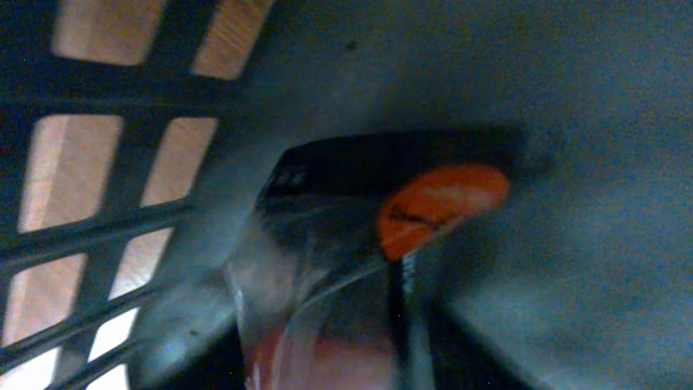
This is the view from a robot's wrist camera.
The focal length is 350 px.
Q: depth of pixel (x=161, y=144)
Use a full sentence.
A: The camera is separated from pixel (x=161, y=144) by 7.9 cm.
Q: How far away from the viewer does pixel (x=444, y=98) sit? Use a full sentence.
A: The z-distance from the camera to pixel (x=444, y=98) is 7.7 cm.
Q: How far would I have to move to get from pixel (x=444, y=98) to pixel (x=582, y=259) in a straight line? Use a full sentence.
A: The vector from pixel (x=444, y=98) to pixel (x=582, y=259) has a length of 4.6 cm.
Q: Judge whether pixel (x=206, y=46) lies more than 3.8 cm away from the camera.
A: yes
